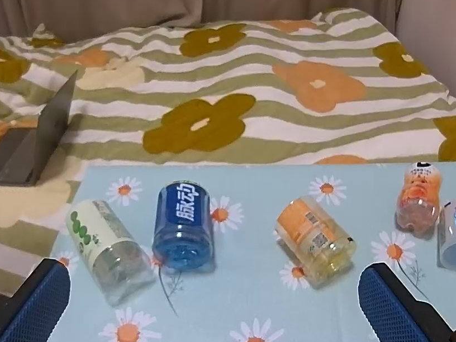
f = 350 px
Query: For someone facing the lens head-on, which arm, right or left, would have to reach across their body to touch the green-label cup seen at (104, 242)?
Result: Left.
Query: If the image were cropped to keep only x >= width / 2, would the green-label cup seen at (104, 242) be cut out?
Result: Yes.
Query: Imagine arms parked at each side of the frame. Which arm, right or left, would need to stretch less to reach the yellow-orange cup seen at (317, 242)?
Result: Right.
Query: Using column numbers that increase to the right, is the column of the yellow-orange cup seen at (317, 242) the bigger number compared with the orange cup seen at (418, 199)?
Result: No.
